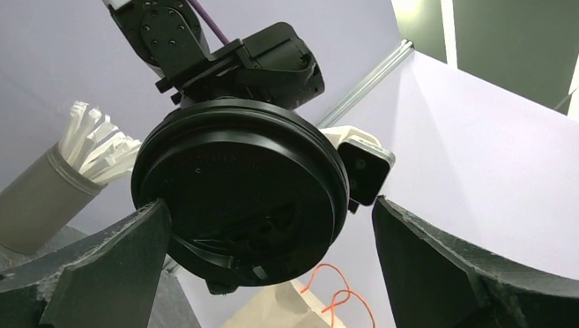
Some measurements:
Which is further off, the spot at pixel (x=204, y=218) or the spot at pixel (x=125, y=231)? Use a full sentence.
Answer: Comparing the spot at pixel (x=125, y=231) and the spot at pixel (x=204, y=218), the more distant object is the spot at pixel (x=204, y=218).
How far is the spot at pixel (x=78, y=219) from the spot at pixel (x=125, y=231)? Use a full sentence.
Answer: The Euclidean distance from the spot at pixel (x=78, y=219) to the spot at pixel (x=125, y=231) measures 804 millimeters.
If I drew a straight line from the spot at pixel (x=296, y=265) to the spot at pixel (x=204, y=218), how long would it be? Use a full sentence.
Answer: The straight-line distance between the spot at pixel (x=296, y=265) and the spot at pixel (x=204, y=218) is 42 millimeters.
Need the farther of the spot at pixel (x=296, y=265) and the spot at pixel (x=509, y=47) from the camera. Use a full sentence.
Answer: For the spot at pixel (x=296, y=265) versus the spot at pixel (x=509, y=47), the deeper object is the spot at pixel (x=509, y=47).
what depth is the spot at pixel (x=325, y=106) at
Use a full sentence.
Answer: The spot at pixel (x=325, y=106) has a depth from the camera of 1061 millimeters.
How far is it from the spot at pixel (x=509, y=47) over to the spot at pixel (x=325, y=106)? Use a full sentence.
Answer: The distance separating the spot at pixel (x=509, y=47) and the spot at pixel (x=325, y=106) is roughly 1682 millimeters.
